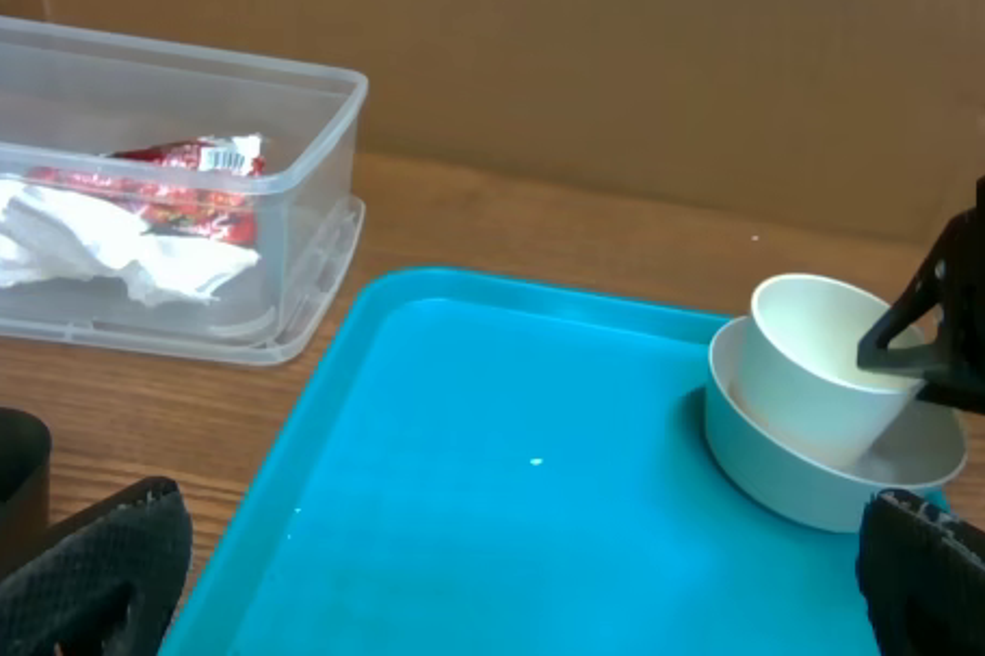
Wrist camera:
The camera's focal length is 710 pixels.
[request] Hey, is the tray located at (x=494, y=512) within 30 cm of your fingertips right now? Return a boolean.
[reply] true
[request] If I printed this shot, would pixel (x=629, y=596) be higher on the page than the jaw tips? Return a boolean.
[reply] false
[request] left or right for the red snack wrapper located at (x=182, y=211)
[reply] left
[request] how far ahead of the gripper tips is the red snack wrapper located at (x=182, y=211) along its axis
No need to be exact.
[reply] 23 cm
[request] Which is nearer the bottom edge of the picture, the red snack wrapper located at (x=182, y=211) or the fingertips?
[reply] the fingertips
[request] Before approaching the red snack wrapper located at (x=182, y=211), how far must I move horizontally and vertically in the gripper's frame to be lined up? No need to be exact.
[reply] left by 16 cm / down by 5 cm
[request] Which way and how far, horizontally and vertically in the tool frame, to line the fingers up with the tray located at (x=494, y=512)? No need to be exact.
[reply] left by 1 cm / down by 15 cm
